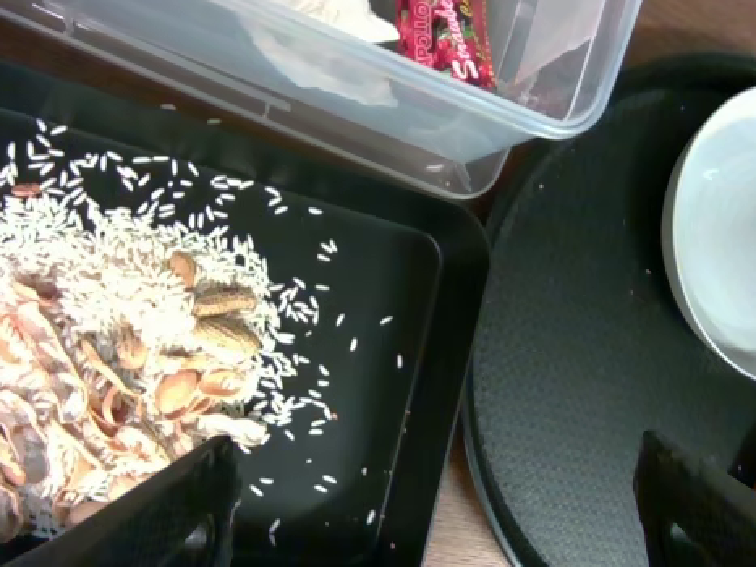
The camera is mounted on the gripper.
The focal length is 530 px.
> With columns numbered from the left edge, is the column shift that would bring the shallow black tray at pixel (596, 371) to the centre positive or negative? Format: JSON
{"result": "negative"}
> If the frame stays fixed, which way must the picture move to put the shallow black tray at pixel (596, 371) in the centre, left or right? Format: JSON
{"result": "left"}
